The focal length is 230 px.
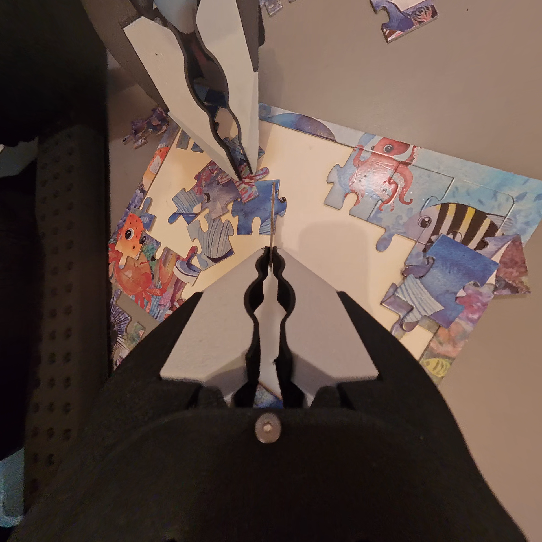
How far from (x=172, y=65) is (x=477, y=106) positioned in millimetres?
193

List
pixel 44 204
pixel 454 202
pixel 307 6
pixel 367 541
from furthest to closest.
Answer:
1. pixel 44 204
2. pixel 307 6
3. pixel 454 202
4. pixel 367 541

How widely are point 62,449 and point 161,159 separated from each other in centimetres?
27.7

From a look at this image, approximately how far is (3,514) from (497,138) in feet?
2.400

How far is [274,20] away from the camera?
8.13 inches

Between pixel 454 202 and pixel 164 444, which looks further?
pixel 454 202

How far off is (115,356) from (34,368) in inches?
3.22

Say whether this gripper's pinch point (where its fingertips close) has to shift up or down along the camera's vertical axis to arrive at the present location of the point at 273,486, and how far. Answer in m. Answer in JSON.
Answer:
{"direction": "down", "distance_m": 0.054}

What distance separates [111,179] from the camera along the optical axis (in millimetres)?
251

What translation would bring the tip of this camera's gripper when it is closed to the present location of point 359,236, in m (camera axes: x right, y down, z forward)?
(0.062, -0.010, 0.009)

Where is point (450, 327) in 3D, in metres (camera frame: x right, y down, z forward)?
(0.109, 0.034, 0.137)

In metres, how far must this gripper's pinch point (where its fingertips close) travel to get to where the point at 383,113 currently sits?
0.130

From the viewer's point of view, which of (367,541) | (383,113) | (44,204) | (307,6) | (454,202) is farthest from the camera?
(44,204)

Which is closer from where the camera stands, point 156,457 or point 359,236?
point 156,457

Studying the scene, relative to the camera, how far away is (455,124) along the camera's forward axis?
0.493 feet

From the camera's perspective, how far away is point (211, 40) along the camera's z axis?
130mm

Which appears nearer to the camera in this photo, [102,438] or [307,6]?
[102,438]

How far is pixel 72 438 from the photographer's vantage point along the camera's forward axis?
19.4 cm

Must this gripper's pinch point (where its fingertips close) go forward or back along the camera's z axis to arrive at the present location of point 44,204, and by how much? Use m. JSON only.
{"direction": "forward", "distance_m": 0.097}

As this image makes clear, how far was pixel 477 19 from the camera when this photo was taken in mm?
154

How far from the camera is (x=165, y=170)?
226 millimetres

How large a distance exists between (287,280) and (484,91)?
0.184m

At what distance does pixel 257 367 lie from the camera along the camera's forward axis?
75mm

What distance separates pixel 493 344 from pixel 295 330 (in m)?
0.131

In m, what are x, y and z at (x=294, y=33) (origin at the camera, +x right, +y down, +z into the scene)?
(0.020, -0.208, 0.199)

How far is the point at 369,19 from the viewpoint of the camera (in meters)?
0.179

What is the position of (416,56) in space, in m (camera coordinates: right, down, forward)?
(0.105, -0.155, 0.164)
